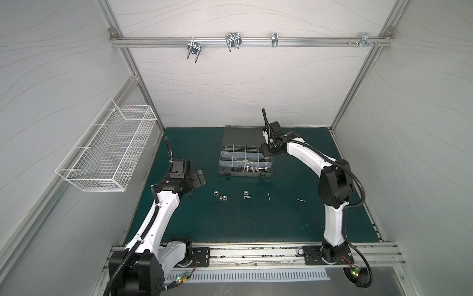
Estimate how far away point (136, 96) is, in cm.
100.2
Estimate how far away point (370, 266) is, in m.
0.73
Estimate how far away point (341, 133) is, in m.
1.22
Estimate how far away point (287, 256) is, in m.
0.77
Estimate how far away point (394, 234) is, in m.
0.79
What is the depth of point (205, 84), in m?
1.01
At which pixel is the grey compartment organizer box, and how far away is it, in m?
(239, 156), 1.061 m
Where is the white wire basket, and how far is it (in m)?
(125, 127), 0.805 m
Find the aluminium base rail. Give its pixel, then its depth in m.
(287, 257), 0.760 m
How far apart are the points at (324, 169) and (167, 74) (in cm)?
90.0
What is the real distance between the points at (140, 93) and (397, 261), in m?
1.47
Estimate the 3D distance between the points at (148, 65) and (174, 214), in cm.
79.4
